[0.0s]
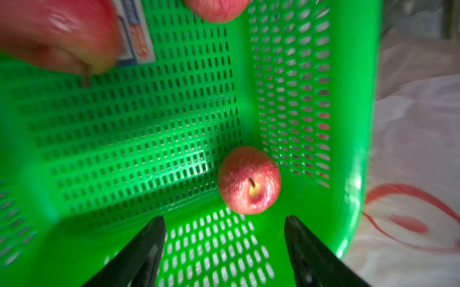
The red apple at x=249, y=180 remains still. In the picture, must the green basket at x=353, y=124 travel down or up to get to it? Down.
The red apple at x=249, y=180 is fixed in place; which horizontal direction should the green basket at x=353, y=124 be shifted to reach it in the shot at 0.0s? Left.
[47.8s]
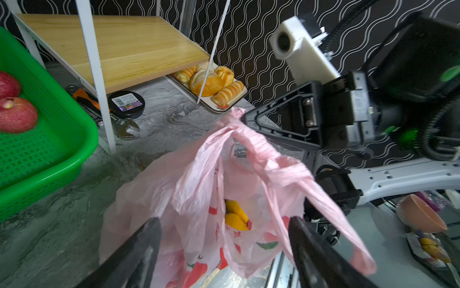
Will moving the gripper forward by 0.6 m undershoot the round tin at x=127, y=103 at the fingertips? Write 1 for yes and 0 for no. 0
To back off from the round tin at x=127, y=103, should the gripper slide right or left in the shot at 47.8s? Right.
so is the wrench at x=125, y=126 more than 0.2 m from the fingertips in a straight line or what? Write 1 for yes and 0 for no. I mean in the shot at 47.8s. 1
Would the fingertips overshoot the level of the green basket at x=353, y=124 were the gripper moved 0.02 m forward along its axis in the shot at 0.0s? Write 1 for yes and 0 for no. 0
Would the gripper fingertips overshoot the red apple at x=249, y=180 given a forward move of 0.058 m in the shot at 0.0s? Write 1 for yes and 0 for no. 1
